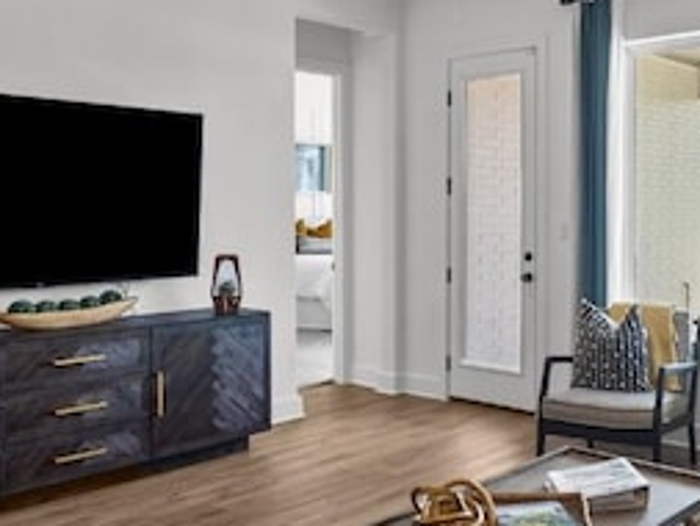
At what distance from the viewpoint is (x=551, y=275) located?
520cm

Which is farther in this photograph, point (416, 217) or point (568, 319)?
point (416, 217)

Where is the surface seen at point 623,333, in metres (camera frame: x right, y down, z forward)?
(1.37, 0.36, 4.12)

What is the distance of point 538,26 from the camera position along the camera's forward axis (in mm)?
5218

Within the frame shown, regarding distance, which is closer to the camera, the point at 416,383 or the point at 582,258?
the point at 582,258

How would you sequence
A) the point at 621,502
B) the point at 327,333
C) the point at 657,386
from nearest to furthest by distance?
the point at 621,502, the point at 657,386, the point at 327,333

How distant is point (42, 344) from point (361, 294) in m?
2.72

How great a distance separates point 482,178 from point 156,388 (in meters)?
2.42

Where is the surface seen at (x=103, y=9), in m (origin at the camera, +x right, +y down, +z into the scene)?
(-1.20, -1.31, 4.84)

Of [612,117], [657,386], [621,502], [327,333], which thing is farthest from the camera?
[327,333]

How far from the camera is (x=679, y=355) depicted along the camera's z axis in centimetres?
413

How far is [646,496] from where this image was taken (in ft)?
8.18

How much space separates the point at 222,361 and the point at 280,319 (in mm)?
846

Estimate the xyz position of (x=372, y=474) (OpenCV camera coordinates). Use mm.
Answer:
(136, 1046, 4354)

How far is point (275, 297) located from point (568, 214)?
1.88 m

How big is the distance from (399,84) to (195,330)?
7.98 ft

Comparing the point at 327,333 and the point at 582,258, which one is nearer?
the point at 582,258

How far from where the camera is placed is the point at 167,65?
5050mm

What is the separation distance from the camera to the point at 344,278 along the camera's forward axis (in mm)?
6629

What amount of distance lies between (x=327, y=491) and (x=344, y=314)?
8.52 feet

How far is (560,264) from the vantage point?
5148 mm

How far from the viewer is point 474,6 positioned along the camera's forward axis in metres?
5.61

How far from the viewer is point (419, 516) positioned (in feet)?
7.66
